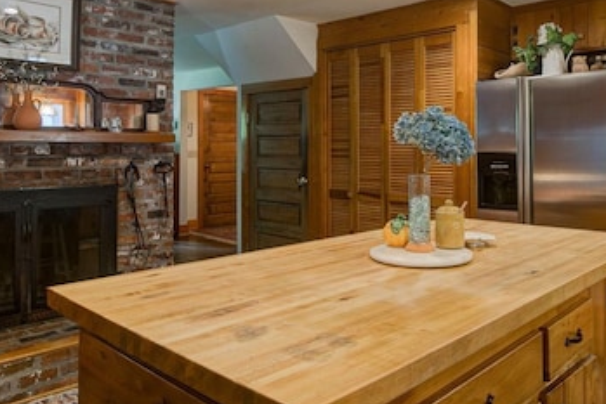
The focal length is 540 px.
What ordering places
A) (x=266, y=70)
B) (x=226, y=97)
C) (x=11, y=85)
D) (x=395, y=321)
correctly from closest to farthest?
(x=395, y=321) → (x=11, y=85) → (x=266, y=70) → (x=226, y=97)

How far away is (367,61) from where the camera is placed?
4319mm

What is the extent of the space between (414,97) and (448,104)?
30 cm

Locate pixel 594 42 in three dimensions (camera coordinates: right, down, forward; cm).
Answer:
(199, -109, 355)

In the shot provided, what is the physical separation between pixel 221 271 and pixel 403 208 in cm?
282

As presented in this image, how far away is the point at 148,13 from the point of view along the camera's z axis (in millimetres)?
3790

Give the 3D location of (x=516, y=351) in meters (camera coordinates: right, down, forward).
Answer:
(0.47, 0.32, 1.22)

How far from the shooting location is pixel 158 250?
396cm

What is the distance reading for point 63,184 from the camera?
347 centimetres

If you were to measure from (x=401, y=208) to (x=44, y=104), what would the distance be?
2.61 meters

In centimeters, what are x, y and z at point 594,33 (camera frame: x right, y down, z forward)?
(199, -115, 355)

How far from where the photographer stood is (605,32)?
3.50 metres

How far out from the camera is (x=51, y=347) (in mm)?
3052

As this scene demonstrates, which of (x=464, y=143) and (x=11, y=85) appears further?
(x=11, y=85)

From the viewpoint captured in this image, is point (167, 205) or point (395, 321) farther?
point (167, 205)

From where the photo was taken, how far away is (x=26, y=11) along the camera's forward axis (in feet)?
10.6

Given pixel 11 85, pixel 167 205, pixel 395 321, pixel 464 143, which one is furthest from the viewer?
pixel 167 205

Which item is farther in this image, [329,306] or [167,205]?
[167,205]

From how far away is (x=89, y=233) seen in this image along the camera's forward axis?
361 centimetres

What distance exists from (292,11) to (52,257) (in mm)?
2485

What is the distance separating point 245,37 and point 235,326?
4.16 meters

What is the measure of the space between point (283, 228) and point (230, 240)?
201cm

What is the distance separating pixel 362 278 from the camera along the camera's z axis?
1.43m
